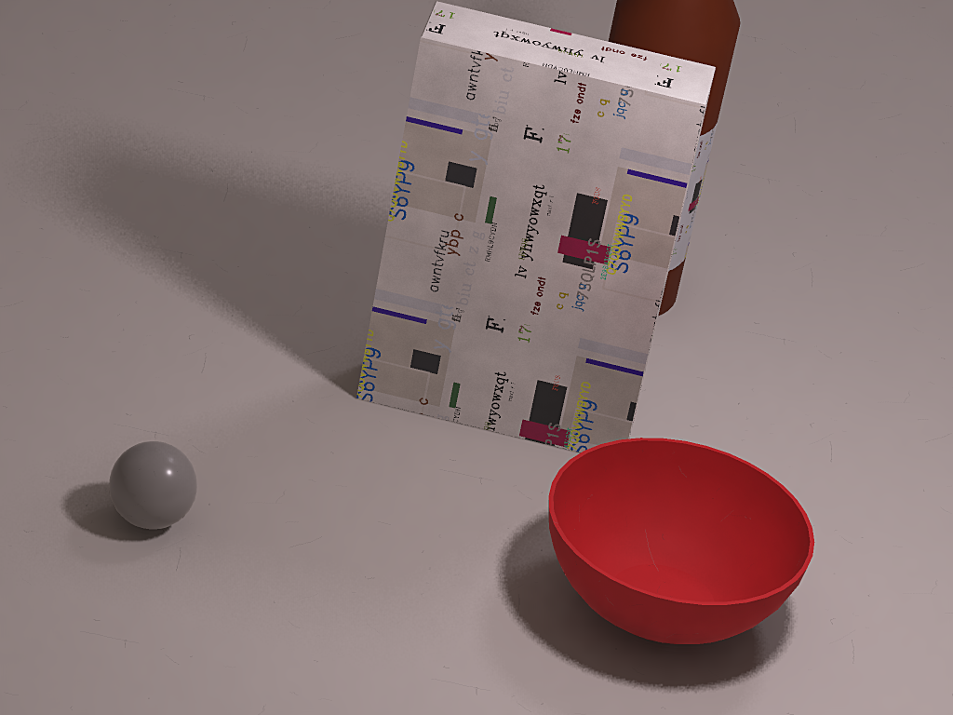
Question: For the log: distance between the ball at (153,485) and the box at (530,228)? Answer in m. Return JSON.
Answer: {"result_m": 0.31}

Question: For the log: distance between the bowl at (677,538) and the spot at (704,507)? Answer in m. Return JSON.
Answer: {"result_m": 0.03}

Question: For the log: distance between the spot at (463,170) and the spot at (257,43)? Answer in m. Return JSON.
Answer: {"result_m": 0.53}

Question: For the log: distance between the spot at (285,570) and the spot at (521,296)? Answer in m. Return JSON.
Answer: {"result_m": 0.25}

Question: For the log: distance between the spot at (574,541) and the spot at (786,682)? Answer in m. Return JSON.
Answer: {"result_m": 0.17}

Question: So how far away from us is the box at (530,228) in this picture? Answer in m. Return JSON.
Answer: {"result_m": 2.46}

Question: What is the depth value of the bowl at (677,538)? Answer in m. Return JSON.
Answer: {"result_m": 2.47}

